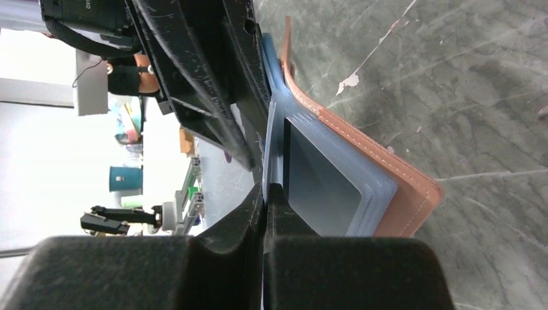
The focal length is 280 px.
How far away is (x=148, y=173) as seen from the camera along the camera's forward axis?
8.913 ft

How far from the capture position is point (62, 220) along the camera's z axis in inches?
96.47

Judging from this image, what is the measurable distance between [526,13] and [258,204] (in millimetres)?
168

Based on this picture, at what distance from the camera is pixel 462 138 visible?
171 mm

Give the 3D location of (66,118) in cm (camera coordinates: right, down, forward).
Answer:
(-217.9, -36.0, 284.0)

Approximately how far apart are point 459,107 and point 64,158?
3309 millimetres

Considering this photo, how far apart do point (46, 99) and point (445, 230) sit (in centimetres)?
369.0

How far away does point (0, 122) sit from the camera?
261.9 centimetres

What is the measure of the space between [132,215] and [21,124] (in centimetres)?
268.1

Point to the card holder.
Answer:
[404,184]

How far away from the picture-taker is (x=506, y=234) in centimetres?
14.9

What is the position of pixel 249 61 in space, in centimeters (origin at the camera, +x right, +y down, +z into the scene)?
(-1.8, -5.5, 16.7)

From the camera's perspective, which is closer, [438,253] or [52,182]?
[438,253]

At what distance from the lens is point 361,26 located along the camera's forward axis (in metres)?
0.25

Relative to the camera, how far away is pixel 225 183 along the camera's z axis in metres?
0.62

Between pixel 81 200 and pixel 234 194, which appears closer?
pixel 234 194

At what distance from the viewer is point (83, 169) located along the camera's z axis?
2681 millimetres
